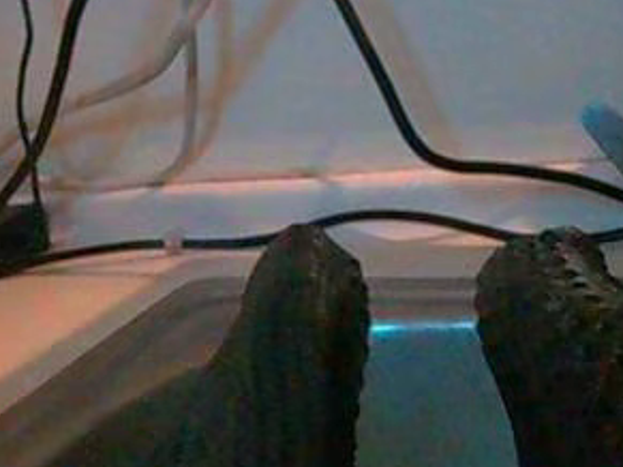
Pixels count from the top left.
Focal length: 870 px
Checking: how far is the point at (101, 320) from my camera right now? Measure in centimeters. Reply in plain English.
The z-distance from the camera to the point at (101, 320) is 42.7 centimeters.
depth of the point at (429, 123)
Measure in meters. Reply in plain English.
The point at (429, 123) sits 0.448 meters from the camera.
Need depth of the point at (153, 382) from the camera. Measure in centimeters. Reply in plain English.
The point at (153, 382) has a depth from the camera of 36.4 centimeters.
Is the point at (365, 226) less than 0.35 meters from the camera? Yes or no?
no
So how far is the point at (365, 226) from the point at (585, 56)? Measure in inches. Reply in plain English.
The estimated distance from the point at (585, 56) to the point at (365, 226) is 5.6 inches.
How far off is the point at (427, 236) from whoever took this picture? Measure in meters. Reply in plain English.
The range from the camera to the point at (427, 236) is 0.443 meters.
